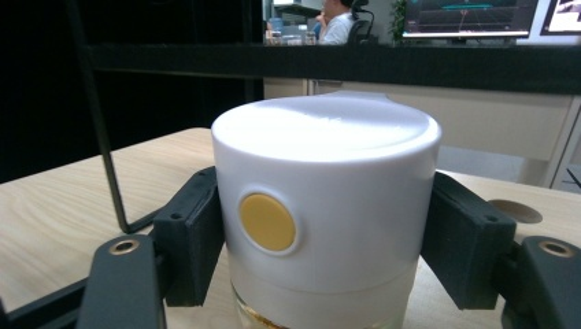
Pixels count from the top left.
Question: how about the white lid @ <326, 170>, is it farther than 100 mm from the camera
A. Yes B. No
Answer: B. No

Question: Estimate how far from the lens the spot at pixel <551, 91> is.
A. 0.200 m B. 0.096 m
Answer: B. 0.096 m

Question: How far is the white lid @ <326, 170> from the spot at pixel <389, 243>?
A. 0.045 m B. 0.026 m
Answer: B. 0.026 m

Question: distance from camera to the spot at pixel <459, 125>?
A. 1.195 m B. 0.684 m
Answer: A. 1.195 m

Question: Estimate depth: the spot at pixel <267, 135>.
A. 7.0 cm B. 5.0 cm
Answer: A. 7.0 cm

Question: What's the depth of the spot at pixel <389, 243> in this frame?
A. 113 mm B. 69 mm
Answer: B. 69 mm

